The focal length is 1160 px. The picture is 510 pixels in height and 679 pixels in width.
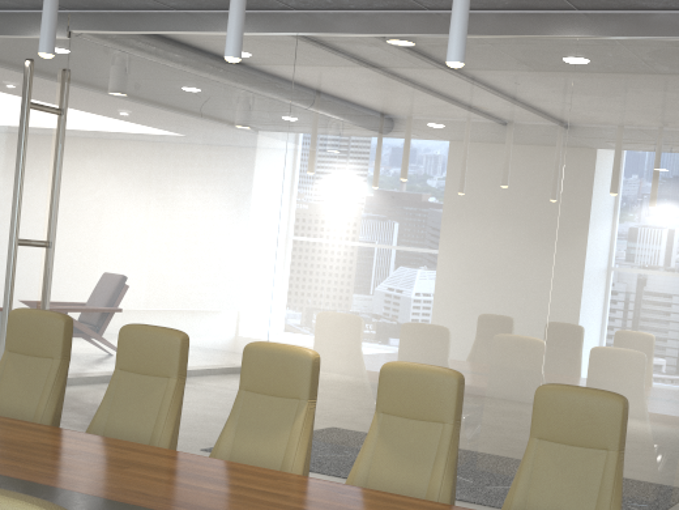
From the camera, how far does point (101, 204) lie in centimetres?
877

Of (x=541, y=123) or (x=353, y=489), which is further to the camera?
(x=541, y=123)

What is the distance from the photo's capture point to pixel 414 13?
24.7 ft

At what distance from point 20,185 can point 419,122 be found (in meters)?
3.24

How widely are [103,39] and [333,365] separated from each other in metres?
3.08

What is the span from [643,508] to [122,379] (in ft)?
10.1

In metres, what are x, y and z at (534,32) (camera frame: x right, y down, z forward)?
(1.20, -1.37, 7.12)

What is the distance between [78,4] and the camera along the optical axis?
871 cm

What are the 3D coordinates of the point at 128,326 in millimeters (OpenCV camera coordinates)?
(-1132, 387, 6353)

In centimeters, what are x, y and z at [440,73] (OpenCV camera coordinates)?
(65, -116, 746)

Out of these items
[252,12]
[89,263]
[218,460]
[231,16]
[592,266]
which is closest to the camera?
[231,16]

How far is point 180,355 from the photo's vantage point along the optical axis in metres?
6.18

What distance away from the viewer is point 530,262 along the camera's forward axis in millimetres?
7090

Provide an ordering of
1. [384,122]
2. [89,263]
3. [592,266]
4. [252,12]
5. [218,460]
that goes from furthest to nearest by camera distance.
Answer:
[89,263] > [252,12] > [384,122] > [592,266] > [218,460]

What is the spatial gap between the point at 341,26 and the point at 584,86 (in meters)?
1.75

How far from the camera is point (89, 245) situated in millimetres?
8815

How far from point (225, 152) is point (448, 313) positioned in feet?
6.73

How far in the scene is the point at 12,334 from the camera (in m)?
6.74

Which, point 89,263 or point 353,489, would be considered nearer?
point 353,489

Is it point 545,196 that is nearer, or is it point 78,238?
point 545,196

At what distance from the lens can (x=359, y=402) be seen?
763 cm

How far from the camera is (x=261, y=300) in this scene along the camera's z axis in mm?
8046

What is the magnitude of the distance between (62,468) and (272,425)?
1.26m
